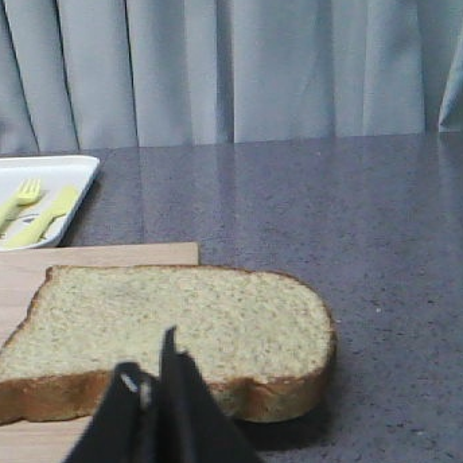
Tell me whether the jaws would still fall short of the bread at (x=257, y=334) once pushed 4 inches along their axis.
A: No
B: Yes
B
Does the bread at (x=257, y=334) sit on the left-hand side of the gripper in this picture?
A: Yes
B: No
B
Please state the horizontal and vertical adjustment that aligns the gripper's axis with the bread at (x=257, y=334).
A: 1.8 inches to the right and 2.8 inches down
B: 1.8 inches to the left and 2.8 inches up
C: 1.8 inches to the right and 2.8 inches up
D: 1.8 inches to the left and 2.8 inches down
A
